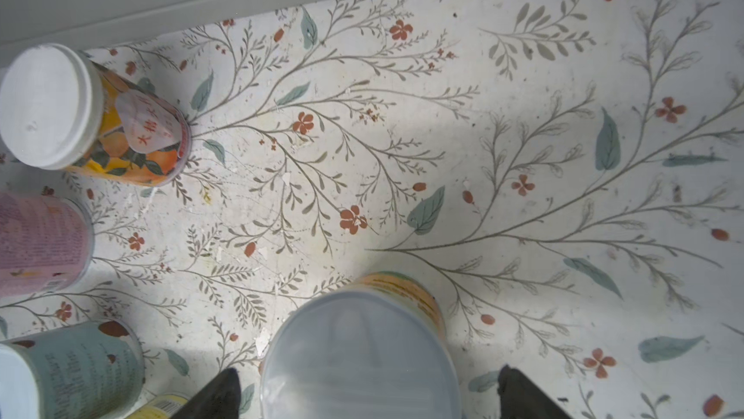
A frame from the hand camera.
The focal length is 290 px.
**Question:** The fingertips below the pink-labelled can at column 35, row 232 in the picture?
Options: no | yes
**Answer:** yes

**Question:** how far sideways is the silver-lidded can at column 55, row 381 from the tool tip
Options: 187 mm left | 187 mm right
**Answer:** 187 mm left

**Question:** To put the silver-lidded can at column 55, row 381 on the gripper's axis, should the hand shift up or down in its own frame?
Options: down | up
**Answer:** down

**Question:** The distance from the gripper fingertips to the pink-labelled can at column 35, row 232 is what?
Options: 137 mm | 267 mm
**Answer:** 267 mm

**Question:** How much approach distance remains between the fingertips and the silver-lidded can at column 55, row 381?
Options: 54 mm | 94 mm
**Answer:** 54 mm

